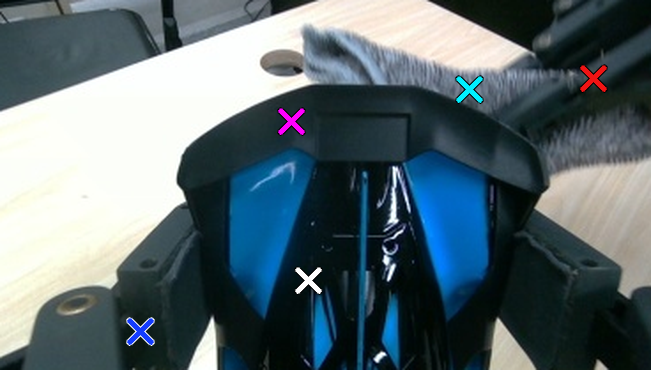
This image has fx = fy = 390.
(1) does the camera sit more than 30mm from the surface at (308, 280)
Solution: yes
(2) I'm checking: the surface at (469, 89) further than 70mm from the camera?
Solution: yes
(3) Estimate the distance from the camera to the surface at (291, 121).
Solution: 71mm
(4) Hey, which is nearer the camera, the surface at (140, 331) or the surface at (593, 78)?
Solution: the surface at (140, 331)
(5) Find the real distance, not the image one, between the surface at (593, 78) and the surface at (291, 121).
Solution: 138mm
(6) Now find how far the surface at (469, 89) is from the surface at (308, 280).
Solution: 131mm
